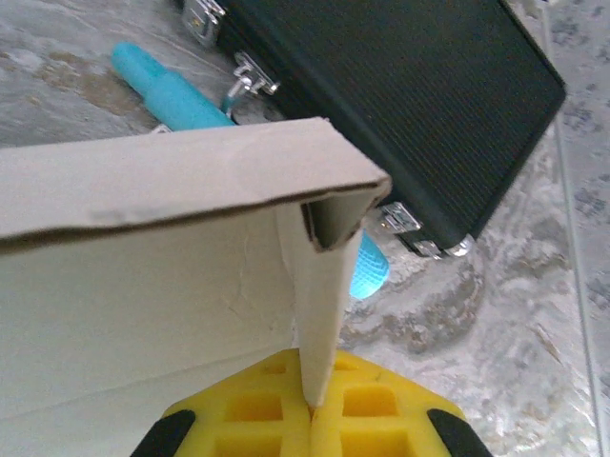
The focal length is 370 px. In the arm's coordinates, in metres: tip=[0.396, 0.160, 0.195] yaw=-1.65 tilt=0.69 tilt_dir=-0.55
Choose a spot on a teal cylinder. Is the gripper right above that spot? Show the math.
Teal cylinder: at (167, 90)
Going straight down, the gripper lands at: (219, 320)
Offset right in the picture ~ -0.041 m
Offset up in the picture ~ 0.146 m
Picture right, in the arm's axes = (cos(yaw), sin(yaw)) = (cos(-1.65), sin(-1.65)) = (-0.079, -0.997)
Picture up, in the arm's axes = (-sin(yaw), cos(yaw)) = (0.997, -0.079)
Move = offset right * picture right + offset up * picture up = -0.041 * (-0.079, -0.997) + 0.146 * (0.997, -0.079) = (0.149, 0.029) m
Goal = tip + move = (0.396, 0.160) + (0.149, 0.029) = (0.545, 0.189) m
Length of the move = sqrt(0.149**2 + 0.029**2) = 0.152 m
Lined up (within 0.02 m)? 0.152 >= 0.02, so no
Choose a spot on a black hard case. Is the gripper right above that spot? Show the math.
Black hard case: at (400, 95)
Going straight down, the gripper lands at: (219, 320)
Offset right in the picture ~ 0.111 m
Offset up in the picture ~ 0.152 m
Picture right, in the arm's axes = (cos(yaw), sin(yaw)) = (cos(-1.65), sin(-1.65)) = (-0.079, -0.997)
Picture up, in the arm's axes = (-sin(yaw), cos(yaw)) = (0.997, -0.079)
Move = offset right * picture right + offset up * picture up = 0.111 * (-0.079, -0.997) + 0.152 * (0.997, -0.079) = (0.143, -0.123) m
Goal = tip + move = (0.396, 0.160) + (0.143, -0.123) = (0.539, 0.037) m
Length of the move = sqrt(0.143**2 + (-0.123)**2) = 0.189 m
Lined up (within 0.02 m)? 0.189 >= 0.02, so no
